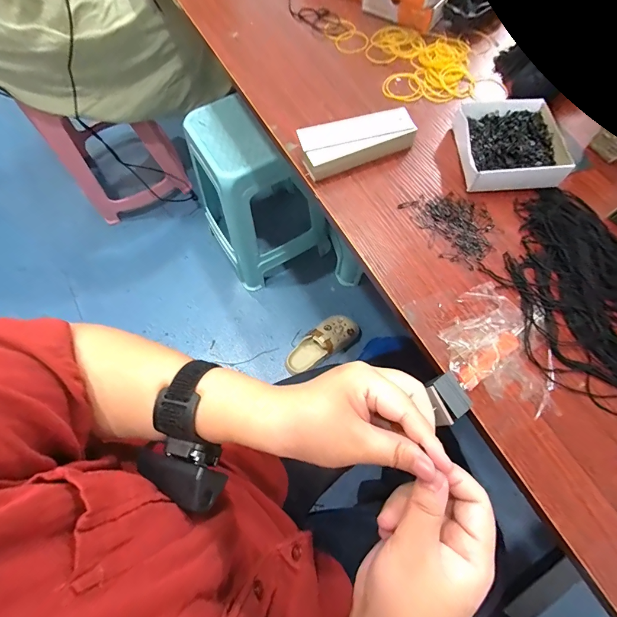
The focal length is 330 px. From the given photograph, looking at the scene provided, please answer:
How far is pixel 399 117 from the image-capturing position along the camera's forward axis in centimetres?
37.0

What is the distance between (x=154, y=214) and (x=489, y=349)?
4.013 feet

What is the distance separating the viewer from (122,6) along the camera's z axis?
74.9 centimetres

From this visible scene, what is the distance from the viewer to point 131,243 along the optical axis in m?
1.217

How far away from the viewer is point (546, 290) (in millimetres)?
312

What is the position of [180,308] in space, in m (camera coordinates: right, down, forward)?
(-0.449, 0.001, 1.175)

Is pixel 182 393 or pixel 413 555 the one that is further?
pixel 182 393

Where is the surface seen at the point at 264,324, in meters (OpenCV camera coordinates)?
(-0.145, 0.052, 1.116)

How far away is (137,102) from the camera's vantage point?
924 millimetres

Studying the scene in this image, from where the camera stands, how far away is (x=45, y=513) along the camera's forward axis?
0.525 feet

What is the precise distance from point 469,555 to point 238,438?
0.517ft

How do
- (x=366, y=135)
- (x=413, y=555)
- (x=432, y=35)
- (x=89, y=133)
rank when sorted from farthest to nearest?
(x=89, y=133)
(x=432, y=35)
(x=366, y=135)
(x=413, y=555)

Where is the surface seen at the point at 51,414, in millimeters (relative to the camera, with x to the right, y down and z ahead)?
(-161, 66, 210)

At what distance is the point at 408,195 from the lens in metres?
0.361

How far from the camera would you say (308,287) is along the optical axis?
114.7cm

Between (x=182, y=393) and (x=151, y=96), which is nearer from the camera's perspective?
(x=182, y=393)

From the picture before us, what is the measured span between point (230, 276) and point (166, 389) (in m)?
0.918

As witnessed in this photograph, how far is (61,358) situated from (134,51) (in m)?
0.915

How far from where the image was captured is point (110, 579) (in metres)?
0.168

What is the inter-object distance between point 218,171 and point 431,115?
486mm

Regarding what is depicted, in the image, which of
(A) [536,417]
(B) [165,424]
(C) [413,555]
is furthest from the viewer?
(A) [536,417]

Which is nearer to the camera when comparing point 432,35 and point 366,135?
point 366,135

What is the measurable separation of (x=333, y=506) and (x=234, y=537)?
0.241 m
